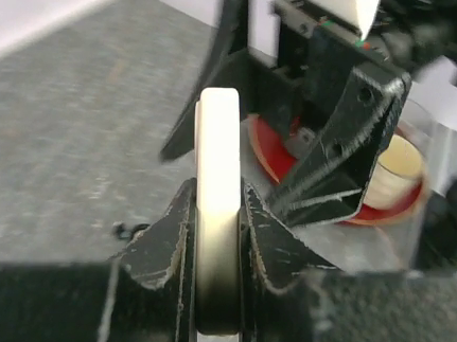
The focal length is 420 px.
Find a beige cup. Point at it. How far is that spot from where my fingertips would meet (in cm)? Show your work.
Where the fingertips would meet: at (221, 188), depth ≈ 14.9 cm
Beige cup: at (400, 167), depth ≈ 58.2 cm
Forward = object depth - fingertip depth = 58.2 - 14.9 = 43.3 cm
Right of the fingertips ≈ 24.7 cm
Down from the fingertips ≈ 2.5 cm
Straight-line distance = √(forward² + right² + down²) = √(43.3² + 24.7² + 2.5²) = 49.9 cm
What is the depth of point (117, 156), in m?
0.598
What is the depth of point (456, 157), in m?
0.771
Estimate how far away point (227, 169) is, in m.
0.118
